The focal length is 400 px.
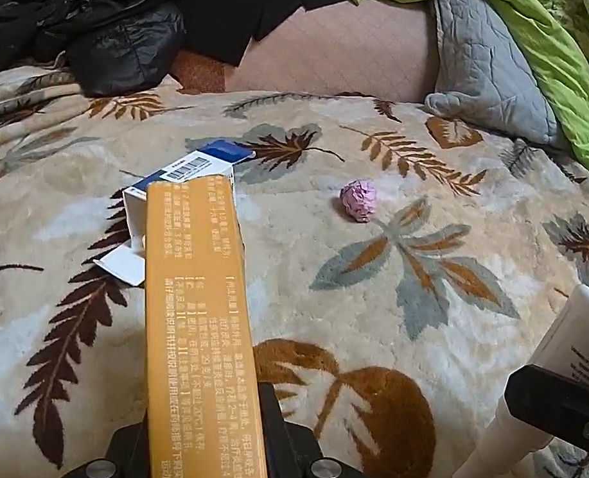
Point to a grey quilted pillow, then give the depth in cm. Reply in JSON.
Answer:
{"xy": [492, 64], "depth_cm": 57.3}

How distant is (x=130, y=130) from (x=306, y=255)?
0.819 feet

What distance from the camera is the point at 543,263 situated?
1.024 ft

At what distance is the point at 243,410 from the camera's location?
0.254ft

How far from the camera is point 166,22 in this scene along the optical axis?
49.5cm

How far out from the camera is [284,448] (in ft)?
0.27

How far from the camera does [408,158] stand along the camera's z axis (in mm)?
430

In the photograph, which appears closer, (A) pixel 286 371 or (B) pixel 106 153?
(A) pixel 286 371

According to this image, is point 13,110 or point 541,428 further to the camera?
point 13,110

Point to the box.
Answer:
(191,173)

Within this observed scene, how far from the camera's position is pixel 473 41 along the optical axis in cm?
59.2

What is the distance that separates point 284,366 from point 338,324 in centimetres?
4.5

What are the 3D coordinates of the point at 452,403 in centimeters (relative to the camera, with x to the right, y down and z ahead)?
(8.6, 8.0, 18.2)

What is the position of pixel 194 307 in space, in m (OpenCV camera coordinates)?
(-0.023, 0.016, 0.088)

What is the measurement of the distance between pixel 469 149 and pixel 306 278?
1.245 feet

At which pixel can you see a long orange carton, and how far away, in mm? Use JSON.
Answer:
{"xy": [203, 353], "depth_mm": 83}

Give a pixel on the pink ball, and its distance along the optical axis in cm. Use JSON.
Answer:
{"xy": [359, 199], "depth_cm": 29.8}

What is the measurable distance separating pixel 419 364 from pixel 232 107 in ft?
1.33

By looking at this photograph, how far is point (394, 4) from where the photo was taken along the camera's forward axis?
2.143 ft

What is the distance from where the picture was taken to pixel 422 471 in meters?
0.15

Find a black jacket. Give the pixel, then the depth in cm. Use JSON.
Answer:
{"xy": [88, 6], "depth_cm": 43.8}

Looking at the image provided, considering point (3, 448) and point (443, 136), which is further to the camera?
point (443, 136)
